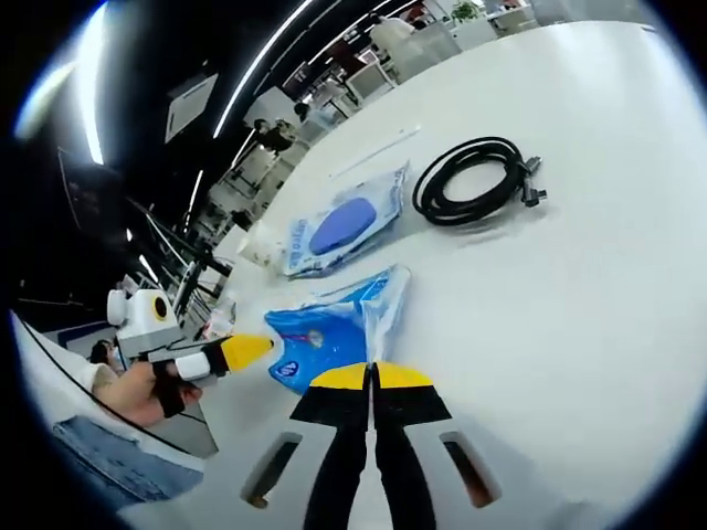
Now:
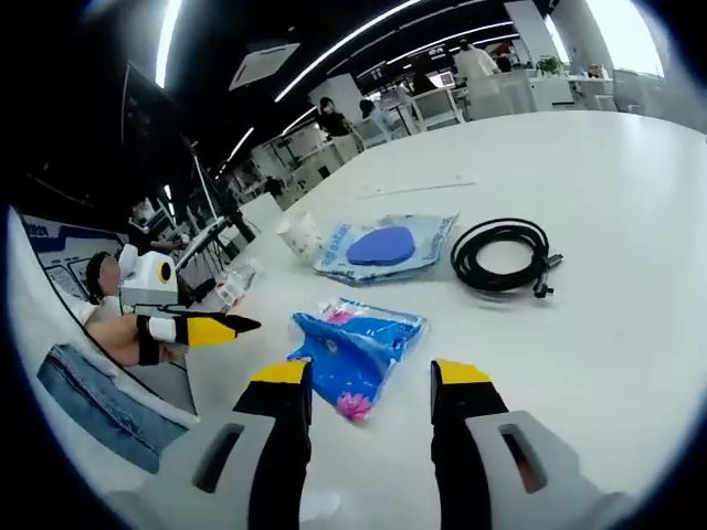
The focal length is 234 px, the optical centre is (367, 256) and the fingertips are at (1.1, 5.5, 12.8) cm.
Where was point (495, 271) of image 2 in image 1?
[469, 199]
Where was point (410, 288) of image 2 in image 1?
[382, 254]
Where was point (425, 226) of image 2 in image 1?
[380, 187]
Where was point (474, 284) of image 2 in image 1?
[449, 221]
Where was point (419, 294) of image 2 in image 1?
[393, 256]
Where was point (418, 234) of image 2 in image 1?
[374, 198]
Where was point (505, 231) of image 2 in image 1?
[467, 156]
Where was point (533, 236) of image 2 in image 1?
[499, 151]
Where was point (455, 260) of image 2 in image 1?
[420, 204]
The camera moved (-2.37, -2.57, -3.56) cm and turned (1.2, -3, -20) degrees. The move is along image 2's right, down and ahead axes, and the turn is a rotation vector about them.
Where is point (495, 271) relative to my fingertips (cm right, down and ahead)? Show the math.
Match in image 1: (469, 199)
Lens distortion: too large to triangulate
Depth ≈ 21.3 cm
Right of the camera ≈ 13.1 cm
Down from the camera ≈ 1.5 cm
Offset = (right, down, depth) - fingertips = (13.1, 1.5, 21.3) - (1.1, 5.5, 12.8) = (12.0, -4.0, 8.5) cm
Between the fingers? no
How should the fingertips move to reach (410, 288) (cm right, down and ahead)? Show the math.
Match in image 1: (382, 254)
Lens distortion: small
Without the rotation = (382, 254) rotated by (-1.2, 3, 20) degrees = (393, 266)
Parallax in y = 266 - 288 = -22 px
Pixels from centre = 266 - 256 = 10 px
Depth = (focal length · move down - pixels from centre · move ahead) / parallax = (234 · (-2.57) - 10 · (-3.56)) / (-22) = (-601.38 - (-35.6)) / (-22) = -565.78 / (-22) = 25.7 cm
Right of the camera = (x - centre x) · depth / focal length = (410 - 367) · 25.7 / 234 = 4.7 cm
Down from the camera = (y - centre y) · depth / focal length = (288 - 256) · 25.7 / 234 = 3.5 cm
Offset = (right, down, depth) - fingertips = (4.7, 3.5, 25.7) - (1.1, 5.5, 12.8) = (3.6, -2.0, 12.9) cm
Between the fingers? no
